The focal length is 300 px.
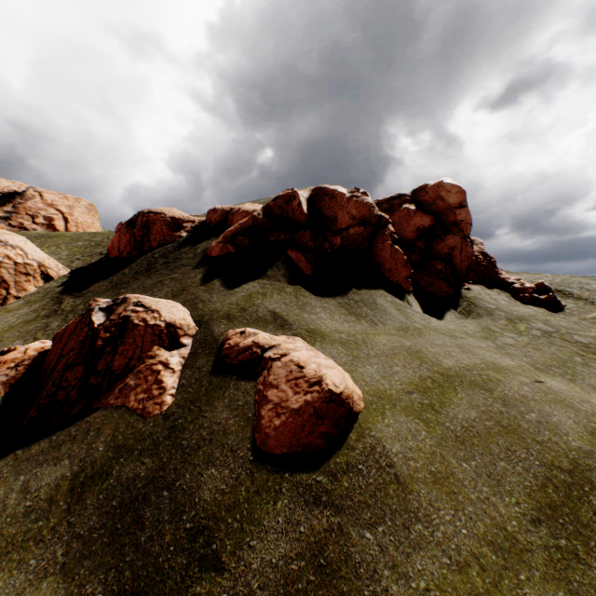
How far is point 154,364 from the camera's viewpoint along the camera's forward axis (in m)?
9.58

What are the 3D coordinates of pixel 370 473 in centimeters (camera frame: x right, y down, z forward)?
(149, 363, 616)

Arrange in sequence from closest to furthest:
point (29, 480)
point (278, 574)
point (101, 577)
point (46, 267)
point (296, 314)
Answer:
1. point (278, 574)
2. point (101, 577)
3. point (29, 480)
4. point (296, 314)
5. point (46, 267)

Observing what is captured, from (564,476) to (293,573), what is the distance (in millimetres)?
6599

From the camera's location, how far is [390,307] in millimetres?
14172

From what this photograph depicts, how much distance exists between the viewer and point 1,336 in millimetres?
14430

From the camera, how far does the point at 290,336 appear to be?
33.4 feet

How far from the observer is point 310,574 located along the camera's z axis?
4.94 metres

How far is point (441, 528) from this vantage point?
18.3ft

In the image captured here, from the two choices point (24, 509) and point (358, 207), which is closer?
point (24, 509)

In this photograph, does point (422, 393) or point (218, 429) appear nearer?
point (218, 429)

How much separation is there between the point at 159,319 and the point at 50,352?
484cm

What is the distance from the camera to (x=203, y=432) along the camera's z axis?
7.42 metres

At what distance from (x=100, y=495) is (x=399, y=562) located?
6.41 m

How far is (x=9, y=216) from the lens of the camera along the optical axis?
43.1 meters

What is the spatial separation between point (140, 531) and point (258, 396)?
3.54 m

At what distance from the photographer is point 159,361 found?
9.64 metres

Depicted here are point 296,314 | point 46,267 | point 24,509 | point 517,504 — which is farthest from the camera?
point 46,267

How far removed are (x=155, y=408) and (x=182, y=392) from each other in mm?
796

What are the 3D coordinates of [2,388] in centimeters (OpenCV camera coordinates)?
(-1043, 320, 1052)

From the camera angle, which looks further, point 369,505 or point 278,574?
point 369,505

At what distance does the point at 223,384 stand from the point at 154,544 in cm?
371

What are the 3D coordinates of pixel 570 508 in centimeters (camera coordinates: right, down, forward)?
(582, 451, 637)
